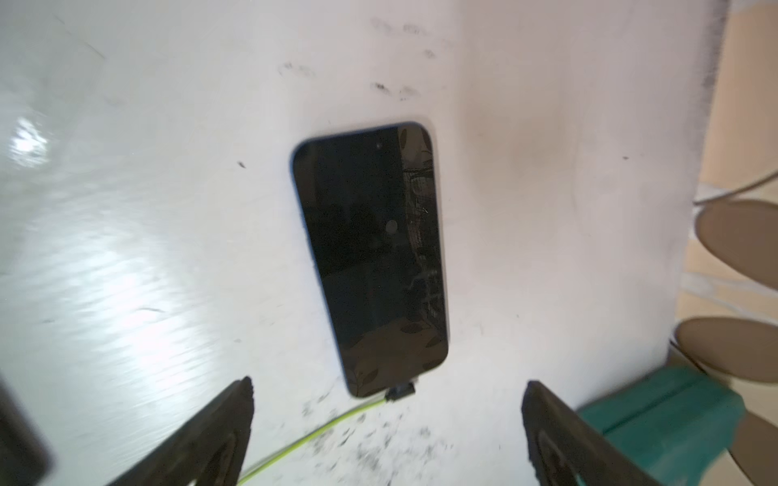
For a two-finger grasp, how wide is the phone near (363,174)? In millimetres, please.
71 millimeters.
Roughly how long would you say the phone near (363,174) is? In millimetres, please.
146 millimeters.
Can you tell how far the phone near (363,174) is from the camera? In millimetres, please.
135 millimeters.
